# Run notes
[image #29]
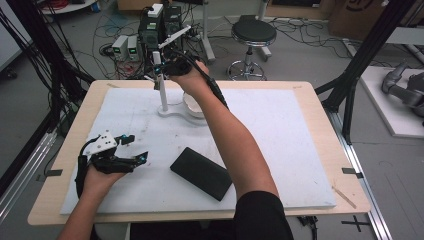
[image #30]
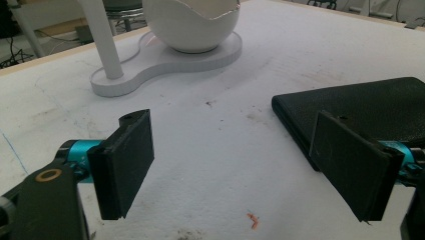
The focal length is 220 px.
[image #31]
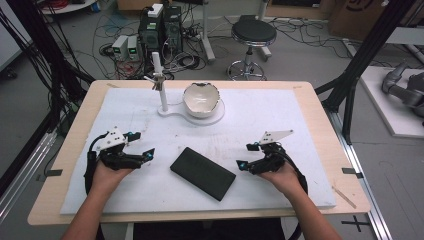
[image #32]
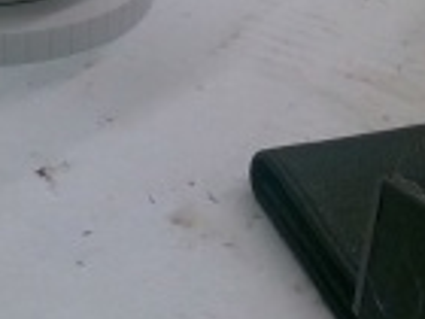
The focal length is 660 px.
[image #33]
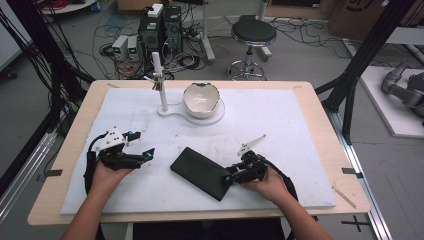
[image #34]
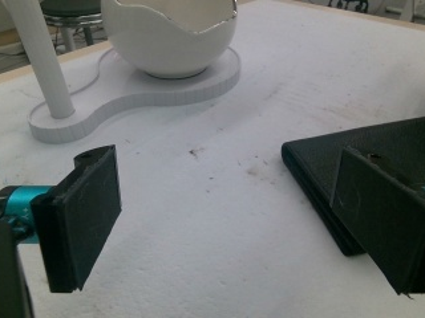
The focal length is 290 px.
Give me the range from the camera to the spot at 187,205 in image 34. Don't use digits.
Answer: twenty centimetres
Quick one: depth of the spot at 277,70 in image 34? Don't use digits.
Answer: thirty-six centimetres
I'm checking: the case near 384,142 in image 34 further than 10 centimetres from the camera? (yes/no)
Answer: yes
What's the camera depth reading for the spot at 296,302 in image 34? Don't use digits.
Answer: fifteen centimetres
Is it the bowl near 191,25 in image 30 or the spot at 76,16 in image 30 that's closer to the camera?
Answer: the bowl near 191,25 in image 30
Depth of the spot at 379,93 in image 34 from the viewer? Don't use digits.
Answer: thirty-three centimetres
